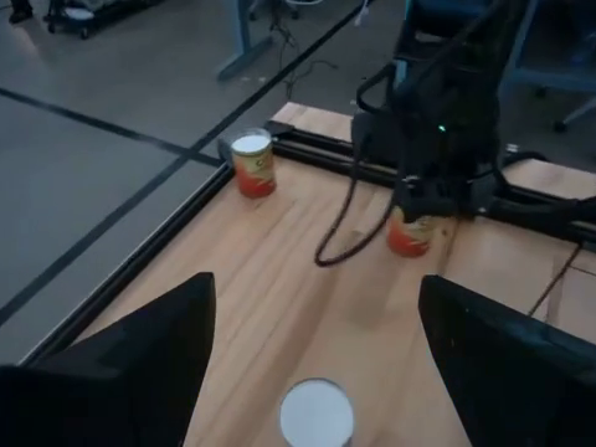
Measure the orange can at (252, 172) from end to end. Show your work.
Actual size ≈ 11.3 cm
Edges: (249, 129), (255, 196)
Size in pixels = √((255 - 249)² + (196 - 129)²) = 67 px
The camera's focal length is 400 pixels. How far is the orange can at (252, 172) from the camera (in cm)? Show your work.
Depth = focal length × actual size / size in pixels = 400 × 11.3 / 67 = 67.5 cm
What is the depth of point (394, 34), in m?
3.400
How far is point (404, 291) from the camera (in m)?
0.555
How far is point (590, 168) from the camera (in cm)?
204.3
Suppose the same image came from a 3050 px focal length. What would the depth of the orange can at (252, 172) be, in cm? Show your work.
Depth = focal length × actual size / size in pixels = 3050 × 11.3 / 67 = 514.4 cm
